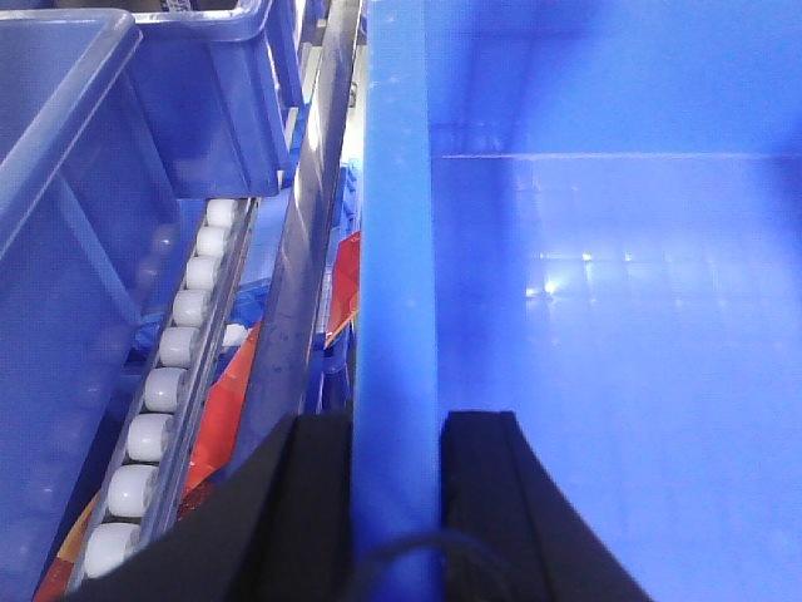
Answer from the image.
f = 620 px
Q: How wide does the white roller track near (164,378) measure?
A: 24 mm
Q: Could you figure out which of the large rectangular mid-blue plastic bin near (602,315) and the white roller track near (164,378) is farther away?
A: the white roller track
